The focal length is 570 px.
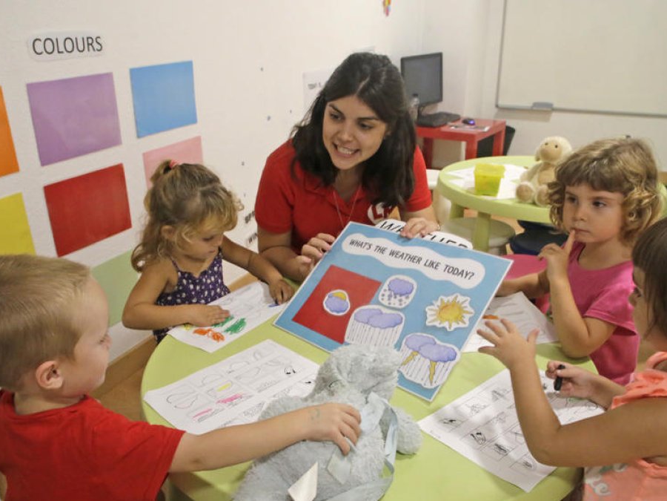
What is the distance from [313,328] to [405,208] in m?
0.71

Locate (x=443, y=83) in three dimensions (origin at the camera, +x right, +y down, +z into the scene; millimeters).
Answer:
(919, -1394, 4754)

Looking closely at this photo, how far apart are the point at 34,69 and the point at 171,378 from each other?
1.17 meters

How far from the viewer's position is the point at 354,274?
126 cm

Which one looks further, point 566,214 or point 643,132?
point 643,132

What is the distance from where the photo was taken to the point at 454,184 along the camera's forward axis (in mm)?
2641

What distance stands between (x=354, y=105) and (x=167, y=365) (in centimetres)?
81

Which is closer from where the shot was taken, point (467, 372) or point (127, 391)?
point (467, 372)

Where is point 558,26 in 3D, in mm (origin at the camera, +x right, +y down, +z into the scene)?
(1780, -1773, 4524)

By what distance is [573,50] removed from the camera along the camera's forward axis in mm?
4539

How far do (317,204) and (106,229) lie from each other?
34.2 inches

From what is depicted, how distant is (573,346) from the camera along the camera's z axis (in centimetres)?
113

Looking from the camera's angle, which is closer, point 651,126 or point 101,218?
point 101,218

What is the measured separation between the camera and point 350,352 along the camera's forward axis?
89cm

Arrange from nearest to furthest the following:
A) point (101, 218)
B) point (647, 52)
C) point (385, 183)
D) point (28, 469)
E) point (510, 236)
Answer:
point (28, 469) → point (385, 183) → point (101, 218) → point (510, 236) → point (647, 52)

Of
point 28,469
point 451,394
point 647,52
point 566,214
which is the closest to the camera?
point 28,469

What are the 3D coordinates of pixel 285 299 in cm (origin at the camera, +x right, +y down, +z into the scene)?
(-12, 12, 138)

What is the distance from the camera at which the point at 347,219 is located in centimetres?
171

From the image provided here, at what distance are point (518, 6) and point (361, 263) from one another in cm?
416

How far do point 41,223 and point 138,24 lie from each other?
0.81 metres

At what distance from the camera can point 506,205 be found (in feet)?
7.65

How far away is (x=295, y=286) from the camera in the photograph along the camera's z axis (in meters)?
1.50

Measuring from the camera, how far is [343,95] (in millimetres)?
1490
